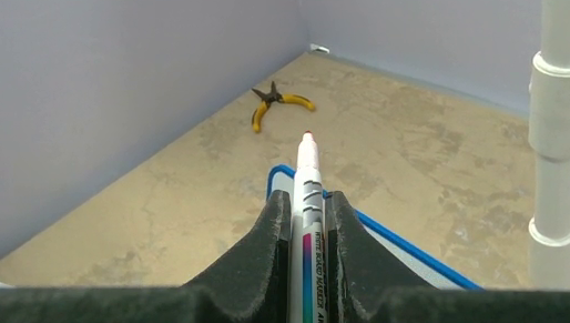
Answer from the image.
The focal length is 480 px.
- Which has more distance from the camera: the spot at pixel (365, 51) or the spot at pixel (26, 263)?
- The spot at pixel (365, 51).
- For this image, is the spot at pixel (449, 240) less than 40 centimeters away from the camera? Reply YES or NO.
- NO.
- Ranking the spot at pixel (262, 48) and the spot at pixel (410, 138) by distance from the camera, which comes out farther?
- The spot at pixel (262, 48).
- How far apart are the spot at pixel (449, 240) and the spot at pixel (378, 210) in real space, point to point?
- 10.5 centimeters.
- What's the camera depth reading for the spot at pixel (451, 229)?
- 59.2 centimeters.
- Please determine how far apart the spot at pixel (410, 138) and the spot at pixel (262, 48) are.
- 40.0 centimeters.
